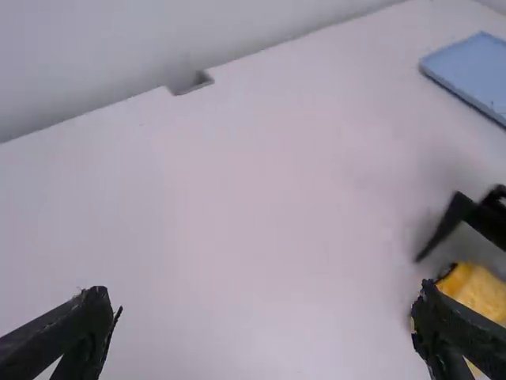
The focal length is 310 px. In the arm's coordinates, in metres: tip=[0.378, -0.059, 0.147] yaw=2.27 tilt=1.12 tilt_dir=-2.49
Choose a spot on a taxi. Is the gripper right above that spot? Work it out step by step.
Taxi: at (479, 293)
Going straight down, the gripper lands: below the picture
Error right in the picture ~ 0.205 m
Error up in the picture ~ 0.062 m
Picture right, in the arm's axes = (cos(yaw), sin(yaw)) = (cos(2.27), sin(2.27)) = (-0.644, 0.765)
Picture up, in the arm's axes = (-sin(yaw), cos(yaw)) = (-0.765, -0.644)
Move = error right * picture right + error up * picture up = 0.205 * (-0.644, 0.765) + 0.062 * (-0.765, -0.644) = (-0.179, 0.117) m
Goal = tip + move = (0.378, -0.059) + (-0.179, 0.117) = (0.199, 0.058) m
Distance to move = sqrt((-0.179)**2 + 0.117**2) = 0.214 m
Lined up (within 0.02 m)? 0.214 >= 0.02, so no
